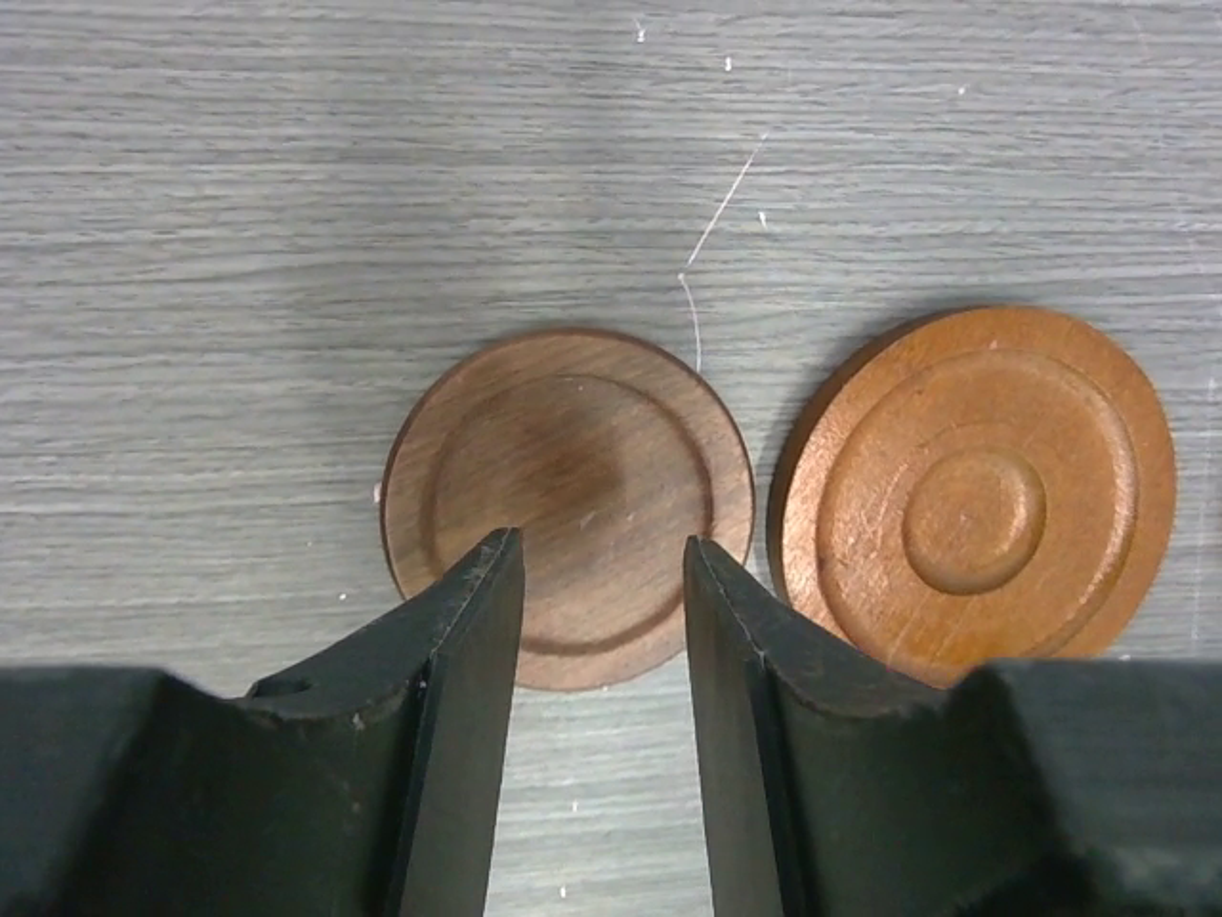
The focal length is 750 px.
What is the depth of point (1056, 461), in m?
0.191
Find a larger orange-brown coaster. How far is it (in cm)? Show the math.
Position in the image: (974, 501)
Endpoints: (768, 536), (1172, 452)
Size in the image = √((1172 − 768)² + (536 − 452)²) = 413 px
Physical size ≈ 10.9 cm
Distance = focal length × physical size / size in the image = 750 × 10.9 / 413 = 19.8 cm
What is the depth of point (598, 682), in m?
0.188
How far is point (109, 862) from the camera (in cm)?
3.3
